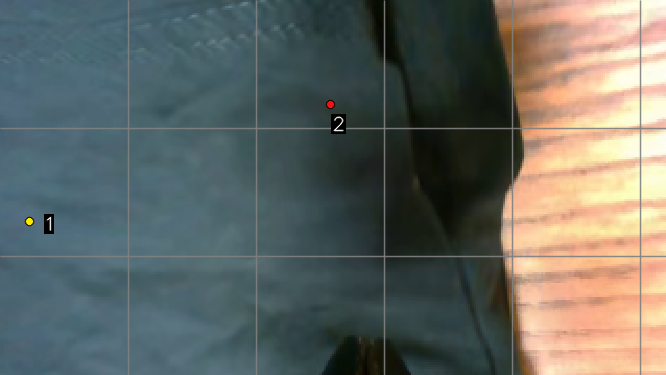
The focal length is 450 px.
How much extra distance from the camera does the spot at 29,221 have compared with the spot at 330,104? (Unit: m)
0.046 m
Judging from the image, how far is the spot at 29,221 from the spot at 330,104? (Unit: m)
0.123 m
